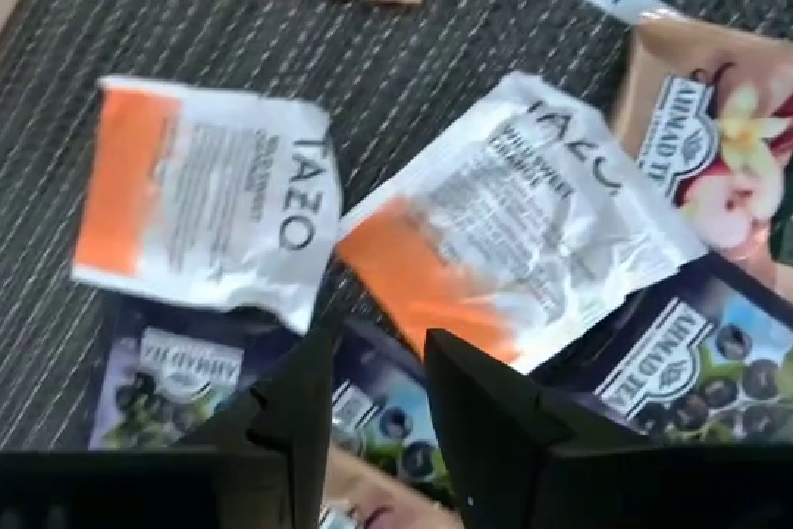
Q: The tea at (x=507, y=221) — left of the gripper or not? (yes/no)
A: No
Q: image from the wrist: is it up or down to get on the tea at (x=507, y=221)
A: Up
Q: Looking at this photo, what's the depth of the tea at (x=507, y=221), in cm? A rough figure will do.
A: 13 cm
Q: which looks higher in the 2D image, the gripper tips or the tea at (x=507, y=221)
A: The tea at (x=507, y=221)
